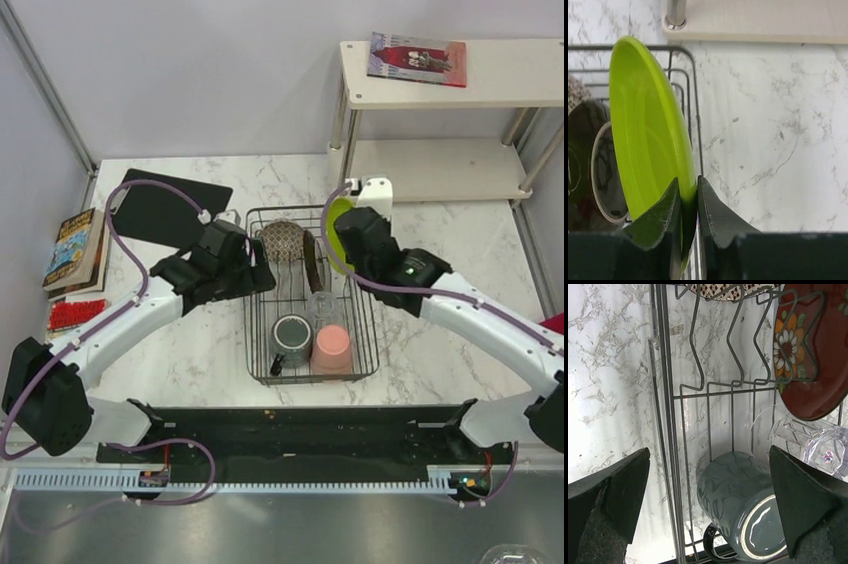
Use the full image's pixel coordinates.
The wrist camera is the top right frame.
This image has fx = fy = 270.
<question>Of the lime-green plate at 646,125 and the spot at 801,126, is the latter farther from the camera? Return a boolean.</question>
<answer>true</answer>
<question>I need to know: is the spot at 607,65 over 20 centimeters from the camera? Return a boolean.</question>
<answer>true</answer>
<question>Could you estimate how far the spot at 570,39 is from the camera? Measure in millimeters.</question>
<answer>422 millimeters</answer>
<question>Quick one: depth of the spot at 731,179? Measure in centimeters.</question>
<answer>38.9 centimeters</answer>
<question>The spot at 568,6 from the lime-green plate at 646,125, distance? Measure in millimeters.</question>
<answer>360 millimeters</answer>
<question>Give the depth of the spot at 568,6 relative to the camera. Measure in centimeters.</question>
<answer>43.9 centimeters</answer>
